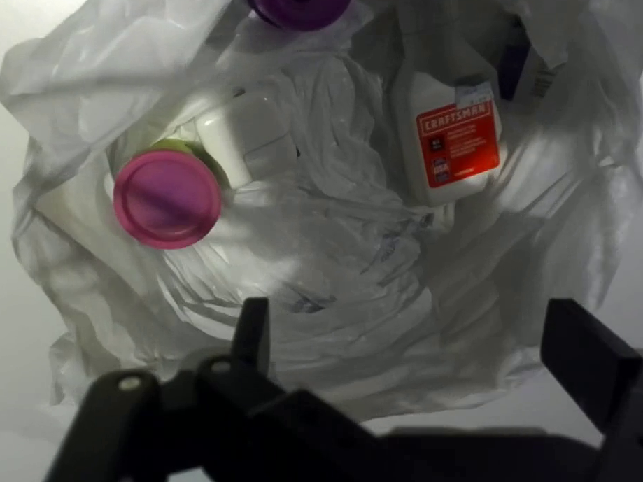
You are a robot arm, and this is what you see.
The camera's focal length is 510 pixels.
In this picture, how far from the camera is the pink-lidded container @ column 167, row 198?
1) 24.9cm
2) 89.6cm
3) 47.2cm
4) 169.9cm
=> 1
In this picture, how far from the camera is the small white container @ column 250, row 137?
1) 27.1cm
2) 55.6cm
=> 1
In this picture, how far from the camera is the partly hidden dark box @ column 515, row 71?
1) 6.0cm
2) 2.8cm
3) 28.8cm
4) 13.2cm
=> 3
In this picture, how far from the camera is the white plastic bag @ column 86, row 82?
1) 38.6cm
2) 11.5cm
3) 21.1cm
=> 3
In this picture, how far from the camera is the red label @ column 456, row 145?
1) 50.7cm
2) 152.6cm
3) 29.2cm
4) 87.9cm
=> 3
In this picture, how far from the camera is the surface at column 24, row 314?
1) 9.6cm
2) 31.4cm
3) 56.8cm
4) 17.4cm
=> 2
